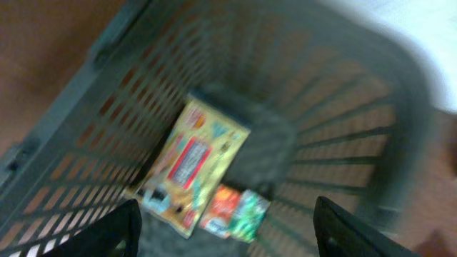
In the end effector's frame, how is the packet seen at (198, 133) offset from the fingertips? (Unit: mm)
48 mm left, then 94 mm down, then 254 mm forward.
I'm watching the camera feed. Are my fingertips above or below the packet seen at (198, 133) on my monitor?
Below.
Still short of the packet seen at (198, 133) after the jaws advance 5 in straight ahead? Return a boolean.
True
